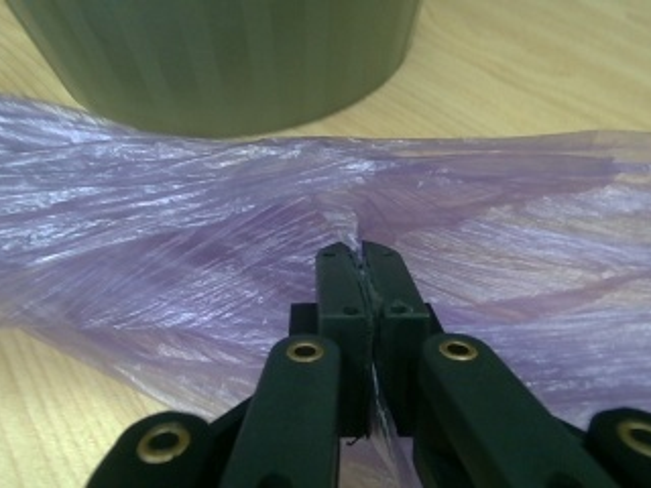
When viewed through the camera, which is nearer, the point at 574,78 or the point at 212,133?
the point at 212,133

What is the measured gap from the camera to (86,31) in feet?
0.42

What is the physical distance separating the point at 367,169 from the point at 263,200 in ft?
0.10

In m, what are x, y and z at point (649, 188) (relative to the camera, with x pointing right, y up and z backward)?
(0.090, 0.016, -0.124)

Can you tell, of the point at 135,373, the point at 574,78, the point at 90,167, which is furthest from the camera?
the point at 574,78

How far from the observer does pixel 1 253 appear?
105 millimetres

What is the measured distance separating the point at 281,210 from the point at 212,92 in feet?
0.17

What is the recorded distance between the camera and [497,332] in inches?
3.63

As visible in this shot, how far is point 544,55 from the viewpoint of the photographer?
0.622ft

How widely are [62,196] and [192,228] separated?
0.04 m

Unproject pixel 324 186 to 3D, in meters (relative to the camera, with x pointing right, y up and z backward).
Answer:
(0.000, 0.016, -0.124)

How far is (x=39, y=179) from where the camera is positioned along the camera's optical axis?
12.7 cm

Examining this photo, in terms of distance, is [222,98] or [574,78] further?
[574,78]

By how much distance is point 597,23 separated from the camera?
204 millimetres

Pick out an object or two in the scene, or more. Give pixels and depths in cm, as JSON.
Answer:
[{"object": "purple bag", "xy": [192, 253], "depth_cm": 10.6}]

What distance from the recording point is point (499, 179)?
12.3 cm

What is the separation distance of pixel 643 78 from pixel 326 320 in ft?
0.61

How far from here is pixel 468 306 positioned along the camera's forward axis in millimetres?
96
